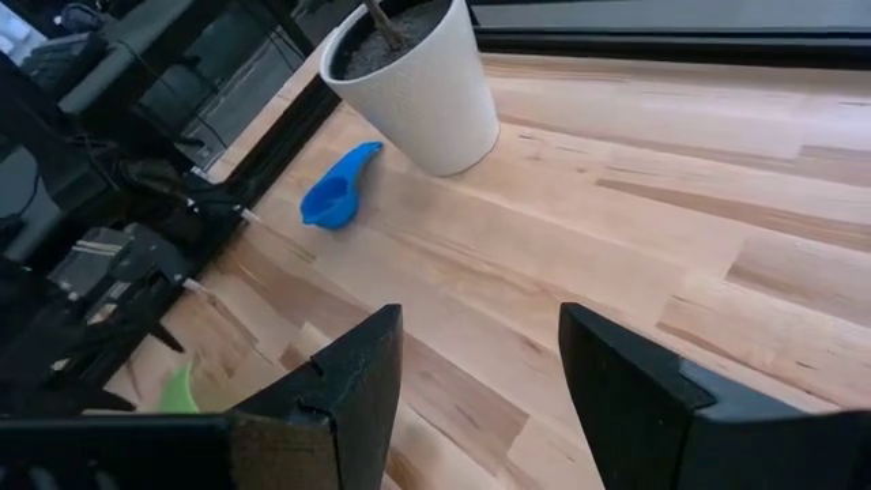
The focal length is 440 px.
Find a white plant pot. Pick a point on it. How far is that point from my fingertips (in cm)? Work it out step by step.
Where the fingertips would meet: pixel (485, 321), depth ≈ 10.9 cm
White plant pot: pixel (425, 100), depth ≈ 34.7 cm
Ahead = object depth - fingertip depth = 34.7 - 10.9 = 23.8 cm
Right of the fingertips ≈ -2.4 cm
Down from the fingertips ≈ -13.3 cm
Straight-line distance = sqrt(ahead^2 + right^2 + down^2) = sqrt(23.8^2 + (-2.4)^2 + (-13.3)^2) = 27.4 cm
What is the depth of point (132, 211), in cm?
47.7
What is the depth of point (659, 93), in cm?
37.5
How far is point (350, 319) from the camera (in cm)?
39.8
